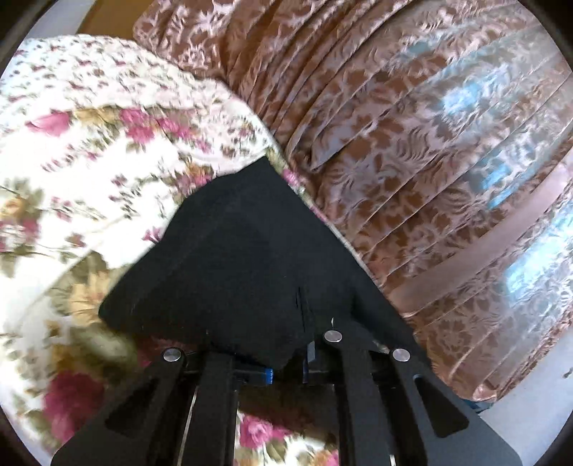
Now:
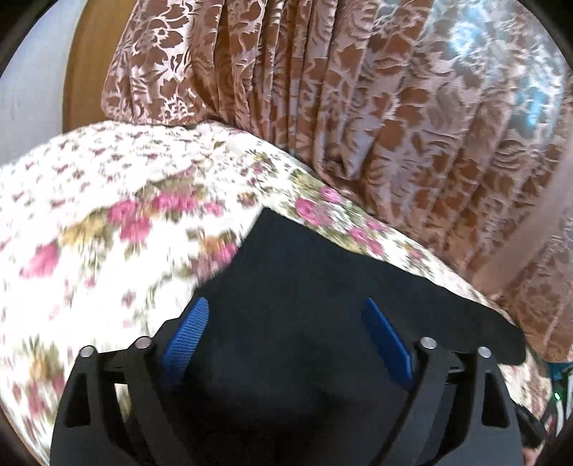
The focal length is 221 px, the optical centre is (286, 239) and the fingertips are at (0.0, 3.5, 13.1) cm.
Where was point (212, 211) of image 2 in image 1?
[201, 147]
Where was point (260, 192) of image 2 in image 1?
[239, 150]
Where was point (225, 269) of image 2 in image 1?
[201, 190]
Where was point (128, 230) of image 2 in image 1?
[134, 131]
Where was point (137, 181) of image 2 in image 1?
[148, 99]
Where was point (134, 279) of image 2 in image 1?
[128, 168]
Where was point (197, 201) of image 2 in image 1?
[192, 135]
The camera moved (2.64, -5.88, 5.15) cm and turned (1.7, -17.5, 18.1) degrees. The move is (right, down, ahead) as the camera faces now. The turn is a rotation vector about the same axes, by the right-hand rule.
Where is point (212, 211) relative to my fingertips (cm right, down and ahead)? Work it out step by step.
In image 1: (201, 147)
Lens distortion: too large to triangulate
Depth ≈ 27.1 cm
Right of the camera ≈ -9.5 cm
Down from the camera ≈ -3.5 cm
From the fingertips = (right, down, depth) − fingertips = (-9.5, -3.5, 27.1) − (0.0, 3.5, 13.1) = (-9.5, -7.0, 14.0) cm
Between the fingers? no
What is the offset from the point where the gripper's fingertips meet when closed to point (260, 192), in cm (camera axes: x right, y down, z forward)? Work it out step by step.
In image 1: (239, 150)
Lens distortion: too large to triangulate
Depth ≈ 33.9 cm
Right of the camera = (x − centre x) × depth / focal length = (260 − 286) × 33.9 / 221 = -4.0 cm
Down from the camera = (y − centre y) × depth / focal length = (192 − 239) × 33.9 / 221 = -7.2 cm
From the fingertips = (right, down, depth) − fingertips = (-4.0, -7.2, 33.9) − (0.0, 3.5, 13.1) = (-4.0, -10.7, 20.8) cm
Between the fingers? no
